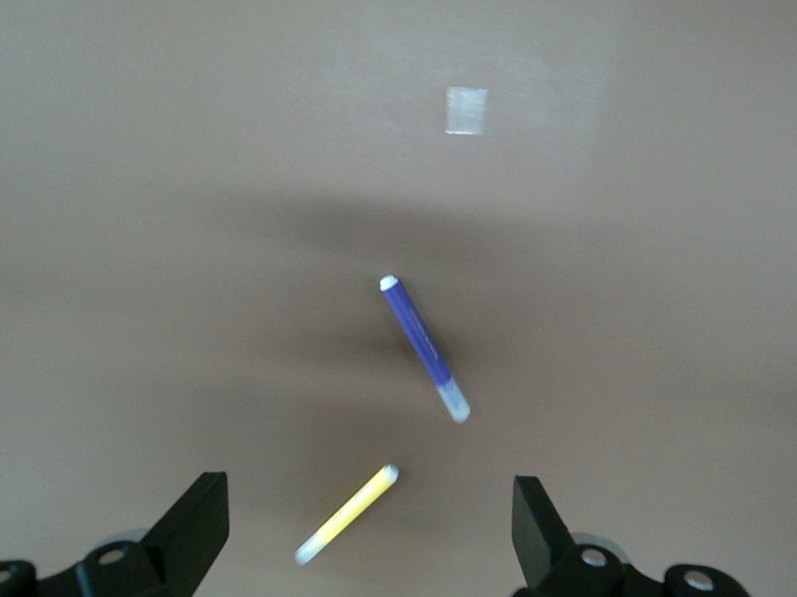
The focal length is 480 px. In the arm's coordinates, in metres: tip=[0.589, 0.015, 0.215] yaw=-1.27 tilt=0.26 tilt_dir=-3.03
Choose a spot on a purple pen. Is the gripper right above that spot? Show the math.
Purple pen: pixel (391, 286)
Where the gripper would land: (402, 290)
Gap right in the picture: about -0.007 m
Gap up in the picture: about 0.004 m
Picture right, in the arm's axes = (cos(yaw), sin(yaw)) = (cos(-1.27), sin(-1.27)) = (0.296, -0.955)
Picture up, in the arm's axes = (-sin(yaw), cos(yaw)) = (0.955, 0.296)
Move = gap right * picture right + gap up * picture up = -0.007 * (0.296, -0.955) + 0.004 * (0.955, 0.296) = (0.002, 0.008) m
Goal = tip + move = (0.589, 0.015) + (0.002, 0.008) = (0.591, 0.023) m
Distance to move = sqrt(0.002^2 + 0.008^2) = 0.008 m
Lined up (within 0.02 m)? 0.008 < 0.02, so yes
